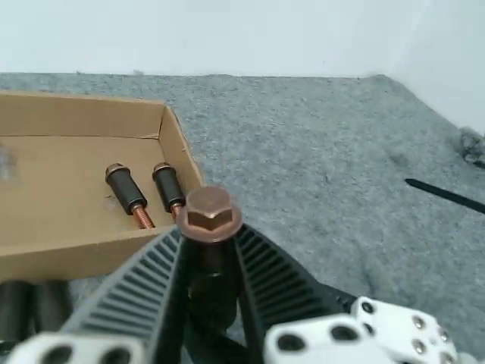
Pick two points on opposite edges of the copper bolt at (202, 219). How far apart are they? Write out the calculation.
True span ≈ 1.9 cm
Endpoints: (182, 234), (231, 199)
Apparent span = √((231 − 182)² + (234 − 199)²) = 60 px
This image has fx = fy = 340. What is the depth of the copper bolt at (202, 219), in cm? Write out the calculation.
Depth = focal length × true span / apparent span = 340 × 1.9 / 60 = 10.8 cm
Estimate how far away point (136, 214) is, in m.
0.276
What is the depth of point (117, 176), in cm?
29.0
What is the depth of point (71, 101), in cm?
30.3
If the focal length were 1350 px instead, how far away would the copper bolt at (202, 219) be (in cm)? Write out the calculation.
Depth = focal length × true span / apparent span = 1350 × 1.9 / 60 = 42.8 cm
